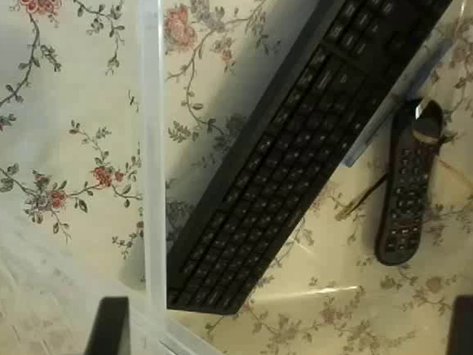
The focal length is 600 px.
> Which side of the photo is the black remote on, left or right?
Right
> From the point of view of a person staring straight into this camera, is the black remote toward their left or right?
Left
